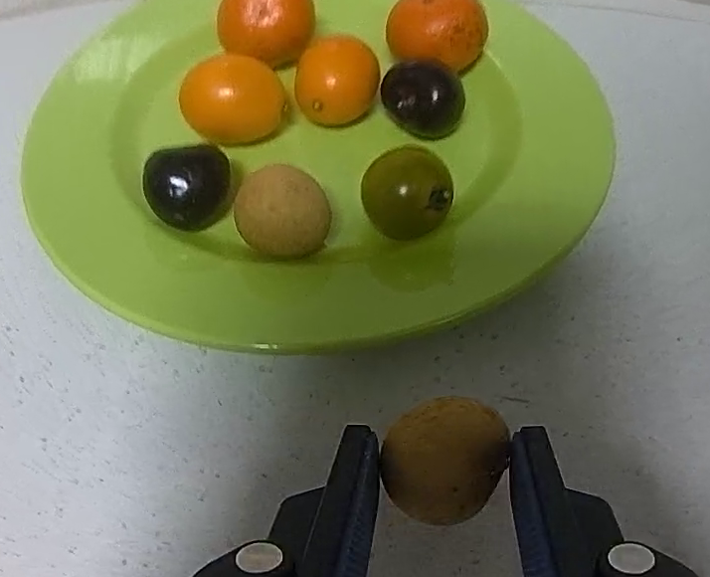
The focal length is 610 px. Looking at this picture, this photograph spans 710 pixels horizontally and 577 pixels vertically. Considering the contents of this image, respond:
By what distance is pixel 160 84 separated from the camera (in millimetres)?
234

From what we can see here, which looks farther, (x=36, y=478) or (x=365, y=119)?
(x=365, y=119)

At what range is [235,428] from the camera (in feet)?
0.524

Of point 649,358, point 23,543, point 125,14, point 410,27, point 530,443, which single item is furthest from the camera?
point 125,14

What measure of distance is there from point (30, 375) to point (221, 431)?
0.066 meters

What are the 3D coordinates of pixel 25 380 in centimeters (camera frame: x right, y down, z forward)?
(-10.2, 2.7, 16.7)

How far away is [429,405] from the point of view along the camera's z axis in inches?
4.79

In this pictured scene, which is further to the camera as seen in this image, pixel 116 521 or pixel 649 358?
pixel 649 358

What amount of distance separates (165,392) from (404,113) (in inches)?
4.80

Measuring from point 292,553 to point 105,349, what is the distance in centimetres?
11.4

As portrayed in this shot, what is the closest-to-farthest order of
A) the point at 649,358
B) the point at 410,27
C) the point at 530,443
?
the point at 530,443, the point at 649,358, the point at 410,27

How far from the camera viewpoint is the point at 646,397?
163 mm

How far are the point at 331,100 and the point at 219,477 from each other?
0.425 ft

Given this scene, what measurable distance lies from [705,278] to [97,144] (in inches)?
8.79

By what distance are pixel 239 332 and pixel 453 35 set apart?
141 mm

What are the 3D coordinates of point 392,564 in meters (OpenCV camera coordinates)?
(0.008, 0.067, 0.139)

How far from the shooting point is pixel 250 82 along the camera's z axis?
0.654ft

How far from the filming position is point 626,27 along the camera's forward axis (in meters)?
0.288

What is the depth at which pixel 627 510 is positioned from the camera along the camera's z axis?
5.65 inches

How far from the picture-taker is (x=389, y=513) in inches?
5.74

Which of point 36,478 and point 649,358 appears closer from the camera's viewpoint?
point 36,478

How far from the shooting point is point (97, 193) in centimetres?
19.1

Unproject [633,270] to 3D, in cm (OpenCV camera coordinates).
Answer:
(9.4, -0.6, 19.1)
